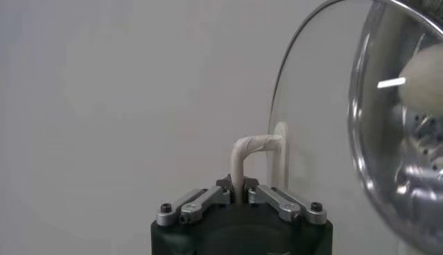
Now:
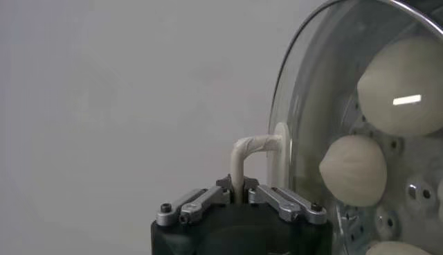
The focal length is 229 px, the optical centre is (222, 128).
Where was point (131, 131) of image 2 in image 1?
[186, 83]
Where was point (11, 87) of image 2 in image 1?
[79, 43]
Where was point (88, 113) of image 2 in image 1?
[147, 67]
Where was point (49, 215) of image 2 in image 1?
[113, 159]
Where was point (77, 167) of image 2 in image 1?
[136, 116]
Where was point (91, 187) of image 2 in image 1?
[149, 134]
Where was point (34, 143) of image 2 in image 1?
[100, 94]
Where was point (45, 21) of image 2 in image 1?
out of view
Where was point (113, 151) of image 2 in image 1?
[169, 102]
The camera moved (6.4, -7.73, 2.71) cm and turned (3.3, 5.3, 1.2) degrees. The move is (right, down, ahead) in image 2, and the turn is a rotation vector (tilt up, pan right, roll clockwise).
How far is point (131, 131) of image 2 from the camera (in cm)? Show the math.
Same point in image 1: (186, 83)
Lens distortion: small
With the camera's turn undone = (186, 83) rotated by (-3.3, -5.3, -1.2) degrees = (164, 97)
Parallax in y = 97 - 131 = -34 px
Pixels from centre = 97 - 128 = -31 px
Depth = (focal length * move down - pixels from centre * move ahead) / parallax = (229 * (-7.73) - (-31) * 2.71) / (-34) = (-1770.17 - (-84.01)) / (-34) = -1686.16 / (-34) = 49.6 cm
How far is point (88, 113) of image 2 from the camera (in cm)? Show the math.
Same point in image 1: (147, 67)
Lens distortion: small
With the camera's turn undone = (147, 67) rotated by (-3.3, -5.3, -1.2) degrees = (123, 81)
Parallax in x = 123 - 88 = 35 px
Pixels from centre = 123 - 222 = -99 px
Depth = (focal length * move right - pixels from centre * move ahead) / parallax = (229 * 6.4 - (-99) * 2.71) / 35 = (1465.6 - (-268.29)) / 35 = 1733.89 / 35 = 49.5 cm
